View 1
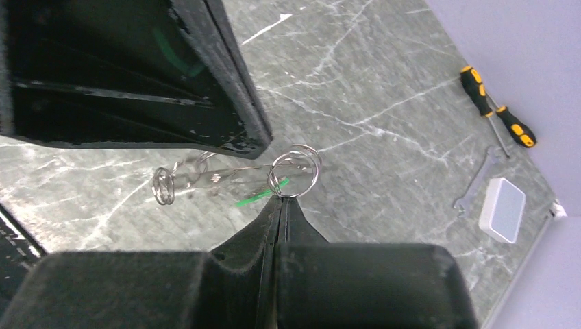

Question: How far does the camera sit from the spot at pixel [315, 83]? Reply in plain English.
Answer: The camera is 45.4 cm from the spot at pixel [315, 83].

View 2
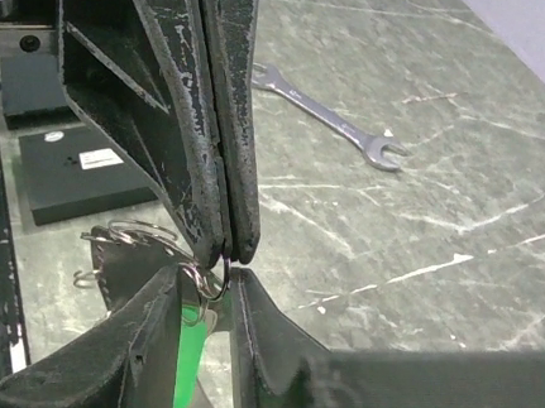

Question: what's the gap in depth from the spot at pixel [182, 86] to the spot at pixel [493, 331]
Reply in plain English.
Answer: That's about 39.8 cm.

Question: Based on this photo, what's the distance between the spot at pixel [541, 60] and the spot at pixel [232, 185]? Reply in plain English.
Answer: Roughly 77.7 cm.

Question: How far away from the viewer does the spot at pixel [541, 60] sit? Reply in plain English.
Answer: Looks like 78.4 cm.

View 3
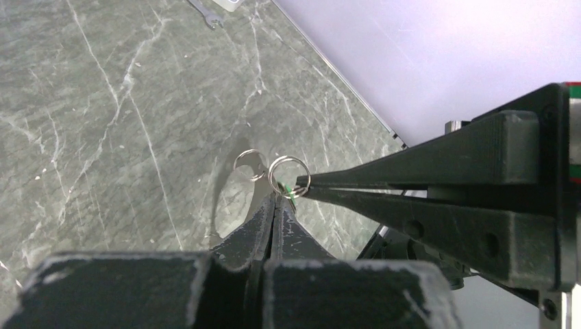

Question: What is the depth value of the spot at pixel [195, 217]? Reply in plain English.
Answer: It's about 39.1 cm away.

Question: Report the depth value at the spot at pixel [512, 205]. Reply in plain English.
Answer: I'd say 9.3 cm.

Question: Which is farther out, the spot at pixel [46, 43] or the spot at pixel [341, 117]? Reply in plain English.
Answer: The farther one is the spot at pixel [341, 117].

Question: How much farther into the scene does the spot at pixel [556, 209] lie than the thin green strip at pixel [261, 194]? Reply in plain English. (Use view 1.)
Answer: Around 22.8 cm deeper.

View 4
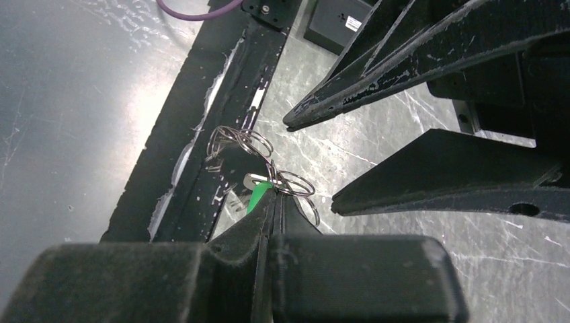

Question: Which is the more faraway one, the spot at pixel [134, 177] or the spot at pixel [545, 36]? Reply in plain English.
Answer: the spot at pixel [134, 177]

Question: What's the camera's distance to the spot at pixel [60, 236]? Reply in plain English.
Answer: It's 32.1 cm away.

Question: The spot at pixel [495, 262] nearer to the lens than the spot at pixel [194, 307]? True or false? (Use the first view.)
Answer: False.

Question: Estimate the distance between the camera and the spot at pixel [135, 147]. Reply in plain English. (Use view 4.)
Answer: Looks like 36.1 cm.

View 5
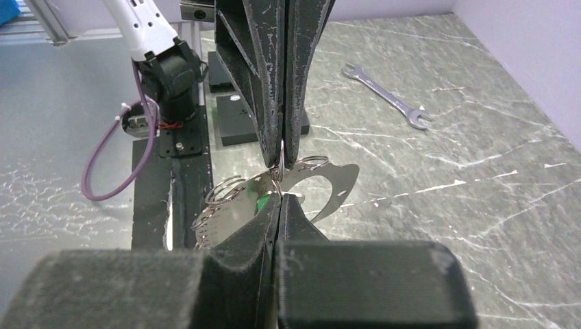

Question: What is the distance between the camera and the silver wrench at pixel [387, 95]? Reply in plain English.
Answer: That's 62.3 cm.

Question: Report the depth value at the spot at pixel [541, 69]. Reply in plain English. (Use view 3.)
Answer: Roughly 46.4 cm from the viewpoint.

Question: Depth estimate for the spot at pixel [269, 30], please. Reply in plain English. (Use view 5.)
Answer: The depth is 11.6 cm.

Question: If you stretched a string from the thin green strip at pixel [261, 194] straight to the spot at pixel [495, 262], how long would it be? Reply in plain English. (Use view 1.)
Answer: roughly 44.8 cm

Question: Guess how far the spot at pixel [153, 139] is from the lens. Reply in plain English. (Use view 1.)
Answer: The depth is 10.3 cm.

